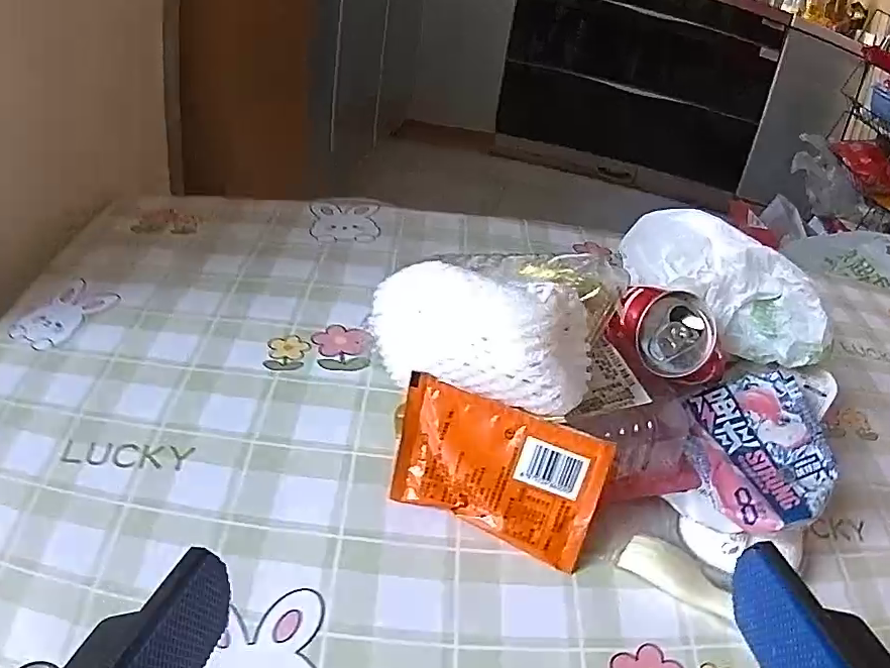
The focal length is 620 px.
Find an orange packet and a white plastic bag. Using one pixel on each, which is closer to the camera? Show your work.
Orange packet: pixel (501, 472), depth ≈ 33.6 cm
White plastic bag: pixel (722, 275), depth ≈ 38.5 cm
Depths: 33.6 < 38.5
Closer: orange packet
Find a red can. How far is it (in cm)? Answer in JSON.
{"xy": [667, 331], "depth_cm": 37.1}
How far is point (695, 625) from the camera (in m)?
0.314
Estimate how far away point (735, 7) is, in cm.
165.3
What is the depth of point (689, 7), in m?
1.690
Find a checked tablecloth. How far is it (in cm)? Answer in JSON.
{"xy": [127, 407], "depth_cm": 37.6}
